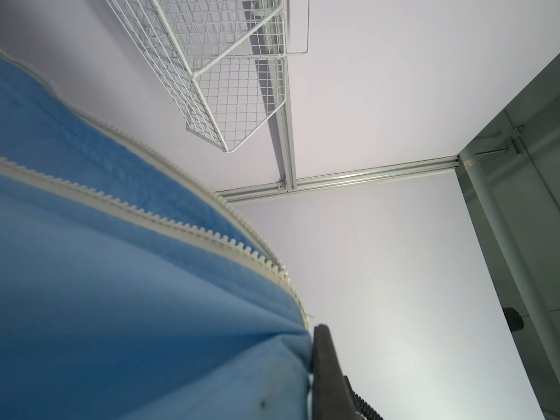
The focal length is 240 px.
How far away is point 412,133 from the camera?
0.583 metres

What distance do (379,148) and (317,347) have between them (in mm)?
644

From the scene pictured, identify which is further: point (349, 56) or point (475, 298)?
point (475, 298)

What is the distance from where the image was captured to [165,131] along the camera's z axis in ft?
1.655

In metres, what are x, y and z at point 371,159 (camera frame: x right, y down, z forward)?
(0.274, -0.140, 0.675)

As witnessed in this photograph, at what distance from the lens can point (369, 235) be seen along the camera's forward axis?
700 millimetres

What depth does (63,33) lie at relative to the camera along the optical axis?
1.086ft

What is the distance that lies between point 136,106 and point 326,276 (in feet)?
1.897

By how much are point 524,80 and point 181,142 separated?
756 millimetres

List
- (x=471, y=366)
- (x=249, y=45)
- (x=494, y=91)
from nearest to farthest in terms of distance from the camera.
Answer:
(x=249, y=45) < (x=494, y=91) < (x=471, y=366)

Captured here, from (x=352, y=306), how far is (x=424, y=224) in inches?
12.77

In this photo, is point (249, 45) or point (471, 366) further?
point (471, 366)

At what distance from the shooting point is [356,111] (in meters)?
0.492

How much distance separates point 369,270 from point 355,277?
0.154 feet

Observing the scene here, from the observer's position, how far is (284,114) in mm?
446

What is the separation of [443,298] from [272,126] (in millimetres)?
642

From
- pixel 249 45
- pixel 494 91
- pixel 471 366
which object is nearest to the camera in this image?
pixel 249 45

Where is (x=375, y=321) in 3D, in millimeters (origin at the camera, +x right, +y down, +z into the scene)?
(268, 290, 639)

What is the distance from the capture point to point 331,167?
0.687 m

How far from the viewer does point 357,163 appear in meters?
0.692

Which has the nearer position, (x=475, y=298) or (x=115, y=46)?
(x=115, y=46)

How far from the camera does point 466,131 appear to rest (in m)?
0.601

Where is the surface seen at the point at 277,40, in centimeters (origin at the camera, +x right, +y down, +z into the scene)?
(-0.2, -20.8, 30.7)
